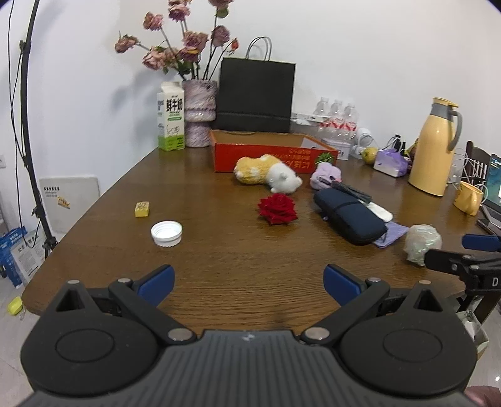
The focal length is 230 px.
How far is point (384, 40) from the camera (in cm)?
71.2
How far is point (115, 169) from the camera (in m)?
0.904
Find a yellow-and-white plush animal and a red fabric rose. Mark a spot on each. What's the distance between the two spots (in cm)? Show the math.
Yellow-and-white plush animal: pixel (266, 168), depth ≈ 47.4 cm
Red fabric rose: pixel (275, 208), depth ≈ 34.6 cm
Difference in the image plane ≈ 8.1 cm
Depth difference = 47.4 - 34.6 = 12.8 cm
Straight-line distance = √(difference in the image plane² + depth difference²) = √(8.1² + 12.8²) = 15.1 cm
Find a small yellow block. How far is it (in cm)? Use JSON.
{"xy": [141, 211], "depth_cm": 33.9}
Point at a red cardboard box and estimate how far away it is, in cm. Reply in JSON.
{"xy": [300, 151], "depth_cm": 56.3}
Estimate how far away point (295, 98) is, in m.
0.838
